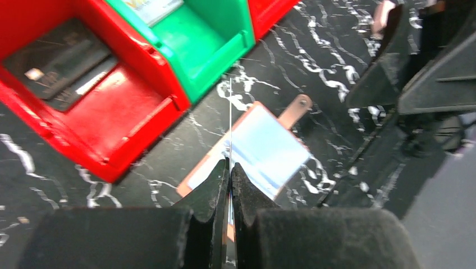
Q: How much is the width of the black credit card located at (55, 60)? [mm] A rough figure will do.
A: About 59 millimeters
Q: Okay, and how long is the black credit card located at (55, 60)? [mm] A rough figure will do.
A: About 89 millimeters
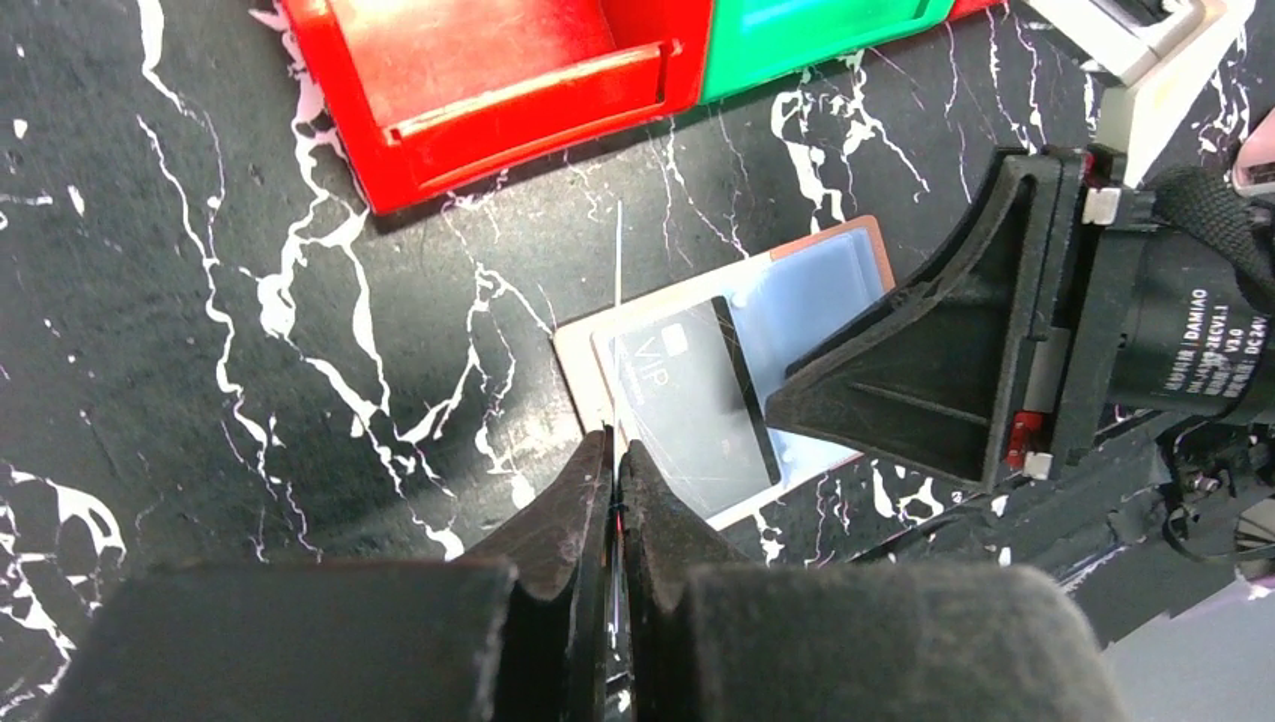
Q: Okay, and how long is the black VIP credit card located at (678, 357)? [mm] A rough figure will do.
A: About 84 millimeters
